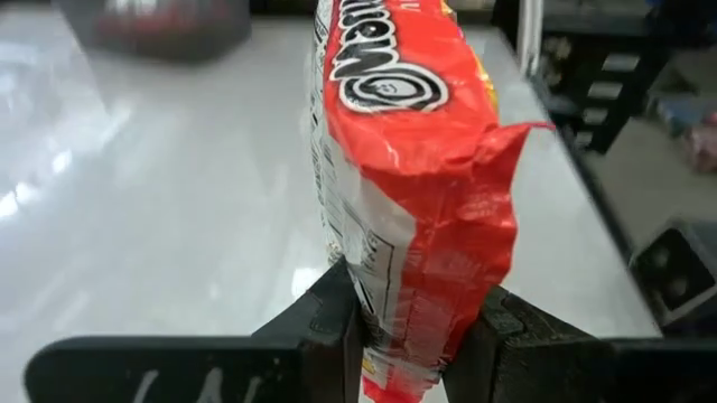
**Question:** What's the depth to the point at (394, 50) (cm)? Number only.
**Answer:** 6.0

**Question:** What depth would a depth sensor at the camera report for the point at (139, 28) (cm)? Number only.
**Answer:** 37.8

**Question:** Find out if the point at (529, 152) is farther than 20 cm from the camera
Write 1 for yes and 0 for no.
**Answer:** 1

